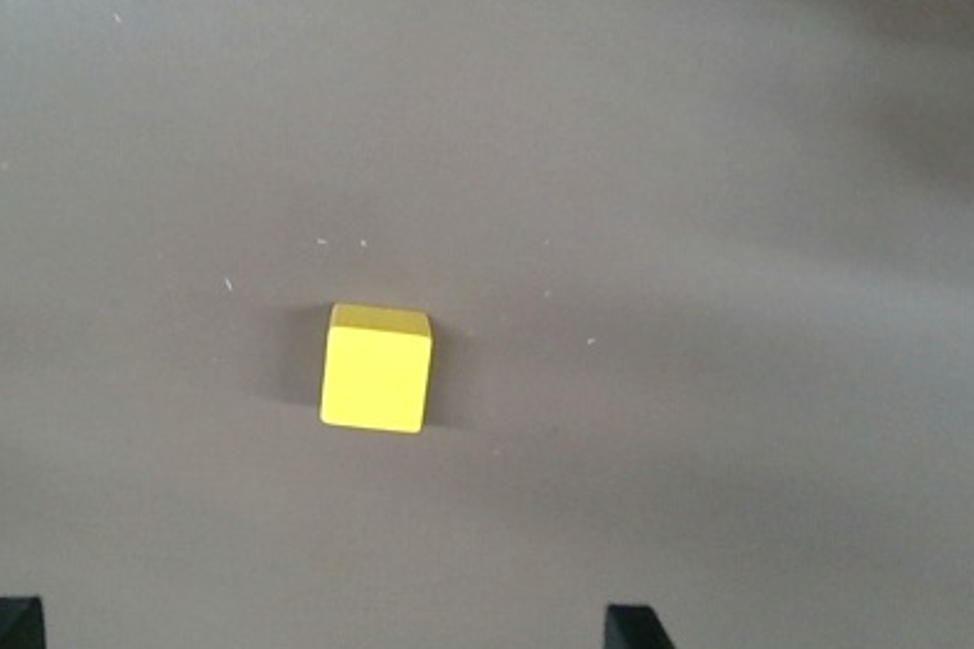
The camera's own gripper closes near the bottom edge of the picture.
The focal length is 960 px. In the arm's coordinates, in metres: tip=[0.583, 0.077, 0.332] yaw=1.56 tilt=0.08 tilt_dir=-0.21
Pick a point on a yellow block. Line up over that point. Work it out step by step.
Yellow block: pixel (377, 345)
Going straight down, the gripper lands at: (379, 270)
Error right in the picture ≈ 0.000 m
Error up in the picture ≈ -0.027 m
Picture right, in the arm's axes = (cos(yaw), sin(yaw)) = (cos(1.56), sin(1.56)) = (0.011, 1.000)
Picture up, in the arm's axes = (-sin(yaw), cos(yaw)) = (-1.000, 0.011)
Move = error right × picture right + error up × picture up = 0.000 × (0.011, 1.000) + (-0.027) × (-1.000, 0.011) = (0.027, 0.000) m
New position = tip + move = (0.583, 0.077) + (0.027, 0.000) = (0.610, 0.077) m
Distance to move = √(0.027² + 0.000²) = 0.027 m
Lined up before moving (within 0.02 m)? 0.027 ≥ 0.02, so no
